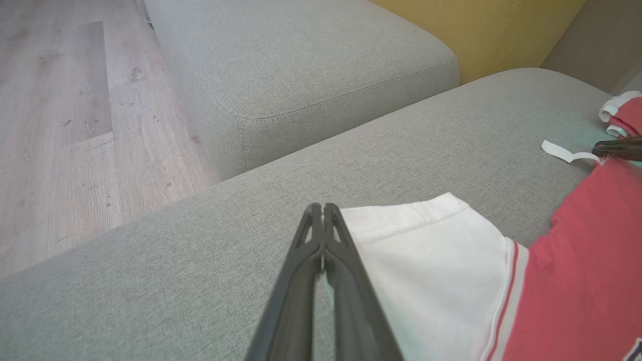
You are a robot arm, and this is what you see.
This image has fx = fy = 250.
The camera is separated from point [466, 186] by 233 millimeters.
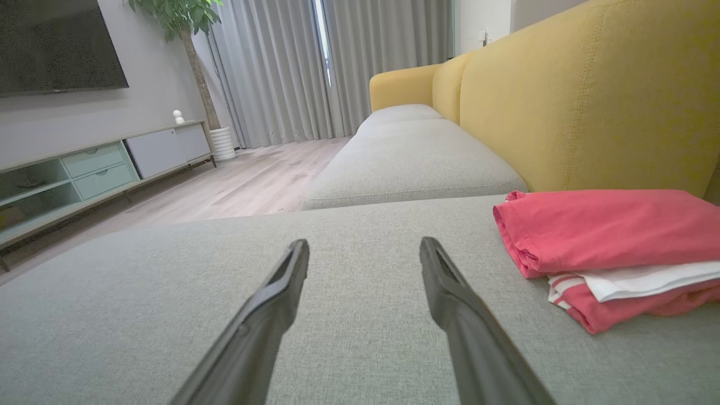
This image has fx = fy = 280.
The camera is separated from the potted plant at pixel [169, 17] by 2577 millimeters.
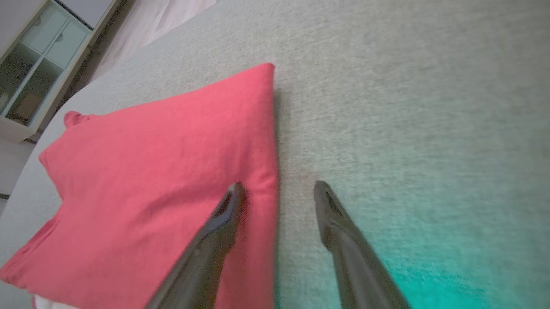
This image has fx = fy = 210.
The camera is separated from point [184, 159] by 107 millimeters.
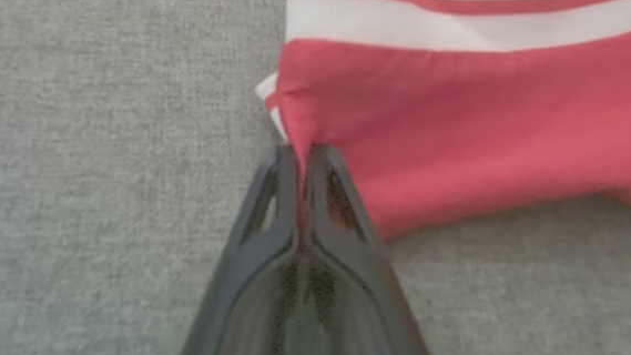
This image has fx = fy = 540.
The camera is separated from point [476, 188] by 110 millimeters.
